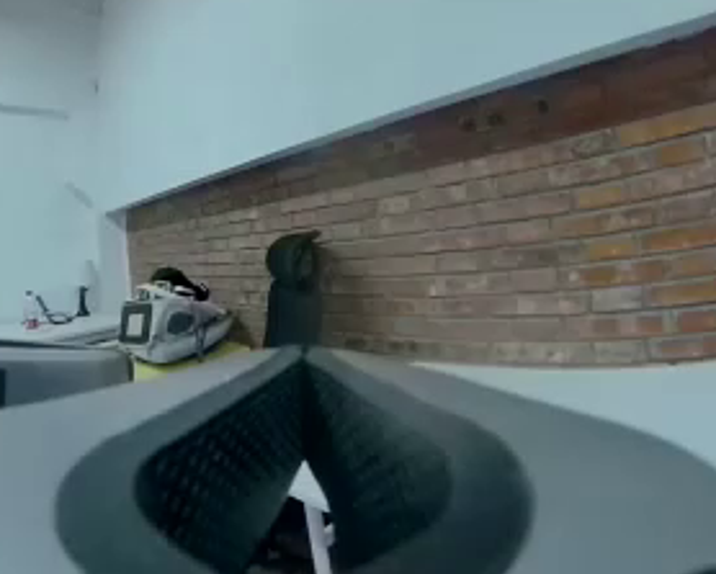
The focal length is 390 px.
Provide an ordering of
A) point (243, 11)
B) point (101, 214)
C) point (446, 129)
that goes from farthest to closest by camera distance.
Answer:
1. point (101, 214)
2. point (243, 11)
3. point (446, 129)

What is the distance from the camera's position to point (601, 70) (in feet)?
2.290

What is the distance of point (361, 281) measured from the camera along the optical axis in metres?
1.195

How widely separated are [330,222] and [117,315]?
1.586 m

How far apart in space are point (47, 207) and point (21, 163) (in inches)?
11.89

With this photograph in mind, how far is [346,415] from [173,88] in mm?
1783

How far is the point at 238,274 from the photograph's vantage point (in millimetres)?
1552

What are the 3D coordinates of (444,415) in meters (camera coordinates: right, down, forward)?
(0.018, 0.027, 0.084)

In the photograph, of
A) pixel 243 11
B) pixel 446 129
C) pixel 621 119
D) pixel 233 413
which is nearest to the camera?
pixel 233 413

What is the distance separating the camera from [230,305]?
1615mm

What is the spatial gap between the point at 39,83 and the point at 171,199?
1.243 m

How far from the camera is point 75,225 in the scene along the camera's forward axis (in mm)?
2021

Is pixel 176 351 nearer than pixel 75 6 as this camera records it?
Yes

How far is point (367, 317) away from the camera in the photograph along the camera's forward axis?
120.8 cm

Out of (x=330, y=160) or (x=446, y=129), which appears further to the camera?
(x=330, y=160)

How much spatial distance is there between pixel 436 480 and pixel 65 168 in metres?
2.658

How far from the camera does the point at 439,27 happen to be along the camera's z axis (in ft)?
2.470

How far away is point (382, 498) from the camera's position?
0.308 ft

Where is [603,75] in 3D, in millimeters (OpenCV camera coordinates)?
(557, -426, 698)

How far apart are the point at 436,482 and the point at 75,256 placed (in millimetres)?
2594

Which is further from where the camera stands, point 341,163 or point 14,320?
point 14,320

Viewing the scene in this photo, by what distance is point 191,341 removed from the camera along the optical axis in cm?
128.3

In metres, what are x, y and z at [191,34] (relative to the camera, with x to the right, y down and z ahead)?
(-0.704, -1.021, 1.304)
